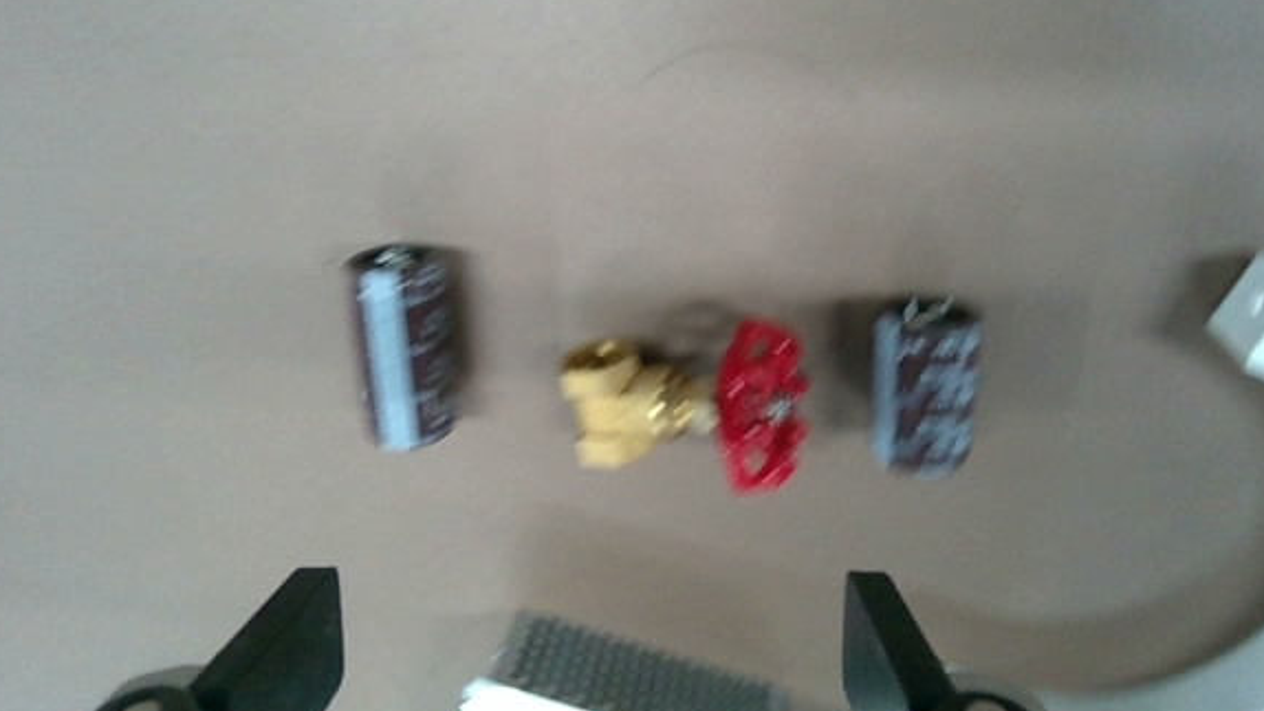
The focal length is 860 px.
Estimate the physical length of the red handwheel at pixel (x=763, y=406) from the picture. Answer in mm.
Somewhere around 48 millimetres.
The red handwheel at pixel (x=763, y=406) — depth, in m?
0.239 metres or so.
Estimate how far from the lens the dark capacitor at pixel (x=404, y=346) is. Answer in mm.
262 millimetres from the camera.
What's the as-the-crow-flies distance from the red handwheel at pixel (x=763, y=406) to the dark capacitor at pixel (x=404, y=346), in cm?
I get 11.0 centimetres.
